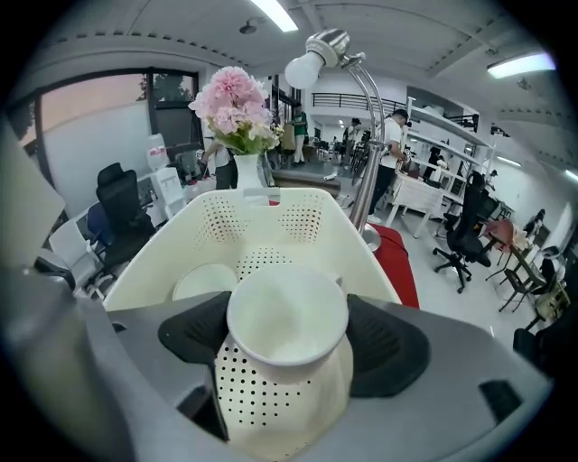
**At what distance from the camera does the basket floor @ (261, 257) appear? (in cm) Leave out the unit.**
29.5

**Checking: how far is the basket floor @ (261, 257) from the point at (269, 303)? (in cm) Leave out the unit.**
21.3

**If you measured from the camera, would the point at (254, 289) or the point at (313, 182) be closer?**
point at (254, 289)

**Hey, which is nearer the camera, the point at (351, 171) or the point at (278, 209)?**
point at (278, 209)

